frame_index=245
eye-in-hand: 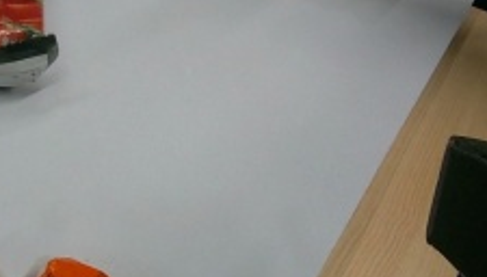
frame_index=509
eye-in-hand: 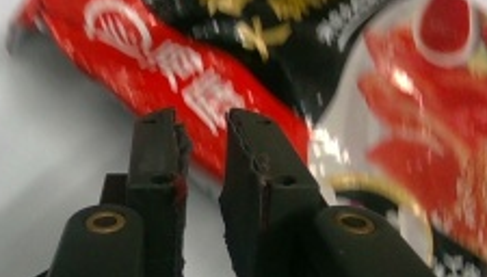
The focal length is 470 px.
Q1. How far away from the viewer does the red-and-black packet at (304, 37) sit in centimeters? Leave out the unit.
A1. 17.7

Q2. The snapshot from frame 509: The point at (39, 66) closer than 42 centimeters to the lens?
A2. yes

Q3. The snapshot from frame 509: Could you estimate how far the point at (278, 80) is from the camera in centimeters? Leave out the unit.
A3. 16.7

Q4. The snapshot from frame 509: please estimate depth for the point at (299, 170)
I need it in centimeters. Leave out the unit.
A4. 8.7

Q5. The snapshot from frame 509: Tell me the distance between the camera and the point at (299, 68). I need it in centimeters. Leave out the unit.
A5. 17.1

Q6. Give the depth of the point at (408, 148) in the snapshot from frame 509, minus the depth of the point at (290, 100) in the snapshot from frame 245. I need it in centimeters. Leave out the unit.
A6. -12.0

